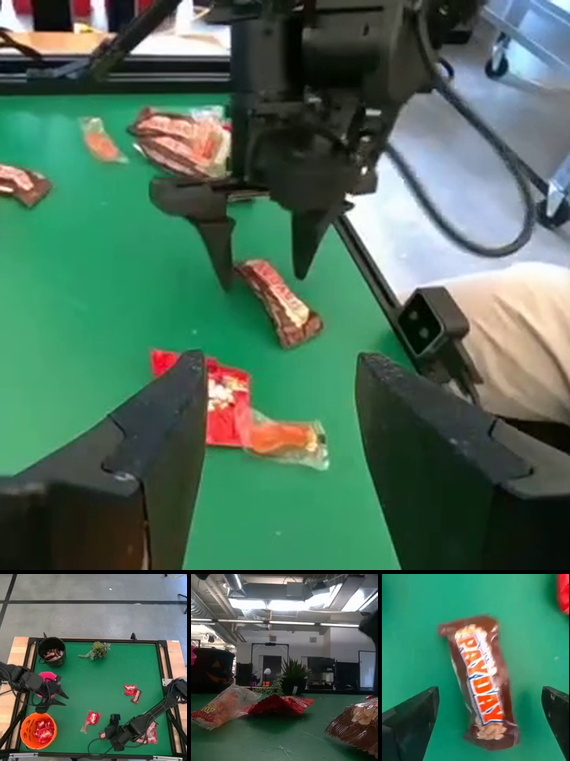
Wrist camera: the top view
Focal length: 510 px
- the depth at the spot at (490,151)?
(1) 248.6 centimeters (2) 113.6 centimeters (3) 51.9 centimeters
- 1
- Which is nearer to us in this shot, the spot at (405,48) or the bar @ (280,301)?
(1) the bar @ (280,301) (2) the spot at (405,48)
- 2
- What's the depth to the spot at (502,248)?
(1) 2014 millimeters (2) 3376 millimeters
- 1
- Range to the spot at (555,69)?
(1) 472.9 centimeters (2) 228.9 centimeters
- 2
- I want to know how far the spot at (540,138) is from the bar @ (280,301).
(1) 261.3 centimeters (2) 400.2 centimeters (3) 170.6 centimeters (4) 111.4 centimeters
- 1
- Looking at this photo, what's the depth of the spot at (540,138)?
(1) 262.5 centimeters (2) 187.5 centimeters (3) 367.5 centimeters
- 1
